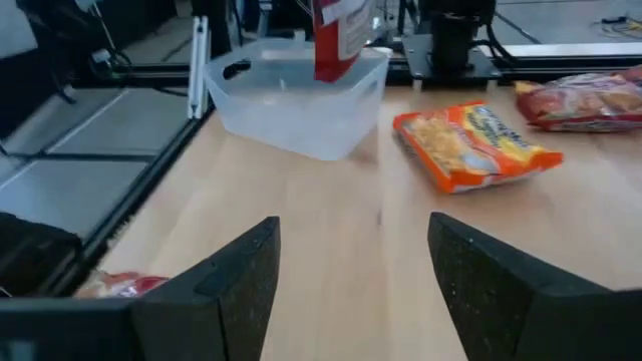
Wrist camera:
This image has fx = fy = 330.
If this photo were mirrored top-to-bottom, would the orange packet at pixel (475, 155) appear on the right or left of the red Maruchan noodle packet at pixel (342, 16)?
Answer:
right
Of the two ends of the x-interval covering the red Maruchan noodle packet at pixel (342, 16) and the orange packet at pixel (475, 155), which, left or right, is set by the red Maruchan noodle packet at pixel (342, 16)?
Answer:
left
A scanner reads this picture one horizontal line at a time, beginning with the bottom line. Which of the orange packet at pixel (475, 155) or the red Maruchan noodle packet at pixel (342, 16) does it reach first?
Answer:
the orange packet
